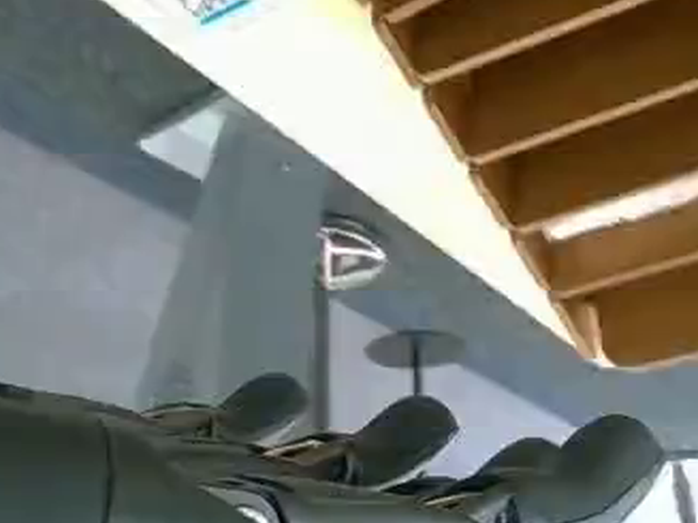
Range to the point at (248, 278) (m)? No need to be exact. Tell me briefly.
Looking through the camera, the point at (248, 278) is about 1.47 m away.
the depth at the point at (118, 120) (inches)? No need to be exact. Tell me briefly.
From the viewpoint of this photo, the point at (118, 120) is 66 in away.
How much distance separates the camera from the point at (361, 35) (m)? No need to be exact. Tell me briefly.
The point at (361, 35) is at a depth of 0.35 m.
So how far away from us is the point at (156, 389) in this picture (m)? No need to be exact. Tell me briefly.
The camera sees the point at (156, 389) at a depth of 1.47 m.
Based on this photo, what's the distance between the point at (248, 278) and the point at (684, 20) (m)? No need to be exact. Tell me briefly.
The point at (248, 278) and the point at (684, 20) sit about 1.27 m from each other.
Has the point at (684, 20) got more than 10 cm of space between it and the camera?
yes
